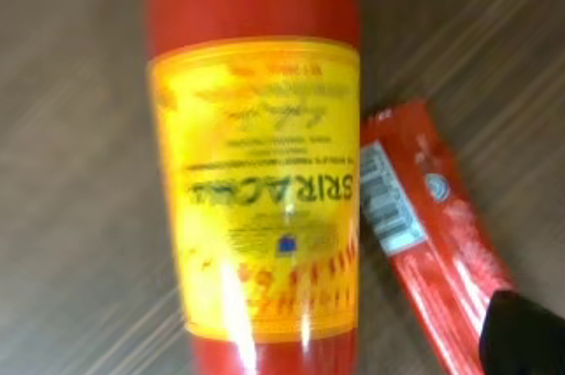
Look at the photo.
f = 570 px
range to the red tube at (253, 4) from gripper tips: 91 millimetres
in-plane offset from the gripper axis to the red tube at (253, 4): right by 13 millimetres, up by 32 millimetres
